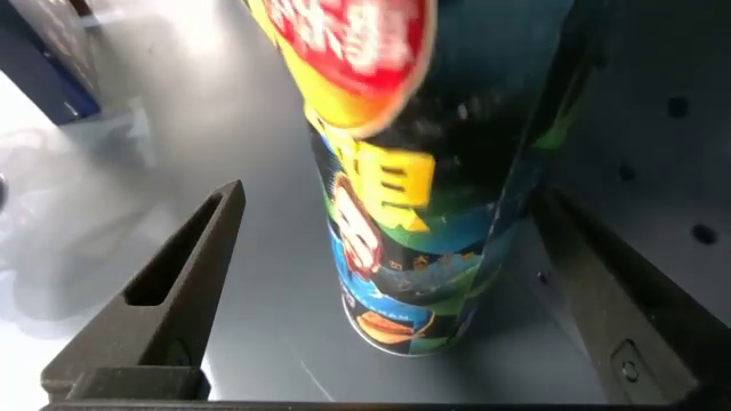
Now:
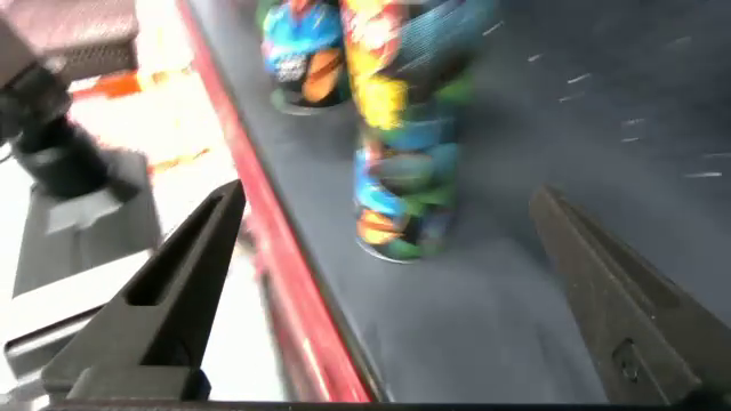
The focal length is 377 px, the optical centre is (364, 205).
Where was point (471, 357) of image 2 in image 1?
out of view
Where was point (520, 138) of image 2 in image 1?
hidden
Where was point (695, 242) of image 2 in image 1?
out of view
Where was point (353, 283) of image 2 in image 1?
out of view
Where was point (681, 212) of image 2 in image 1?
out of view
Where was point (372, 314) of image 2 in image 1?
out of view
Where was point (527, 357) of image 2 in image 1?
out of view
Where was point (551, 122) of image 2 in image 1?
hidden
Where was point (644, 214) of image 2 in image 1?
out of view
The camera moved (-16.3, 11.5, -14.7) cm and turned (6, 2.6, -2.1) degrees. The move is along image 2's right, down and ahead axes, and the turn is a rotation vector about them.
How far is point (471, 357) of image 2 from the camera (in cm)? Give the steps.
Match in image 1: out of view, so can't triangulate
Depth: about 22.6 cm
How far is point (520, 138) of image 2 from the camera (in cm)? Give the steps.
Match in image 1: hidden, so can't triangulate
Depth: about 36.1 cm
